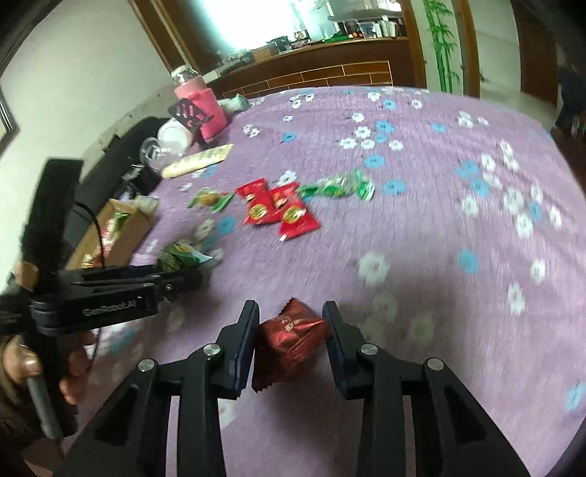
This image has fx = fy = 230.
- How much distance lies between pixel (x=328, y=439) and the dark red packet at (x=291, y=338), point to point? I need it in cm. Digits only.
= 7.3
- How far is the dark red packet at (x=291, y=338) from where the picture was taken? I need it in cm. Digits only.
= 9.4
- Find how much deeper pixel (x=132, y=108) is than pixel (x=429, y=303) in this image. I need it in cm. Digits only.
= 96.8
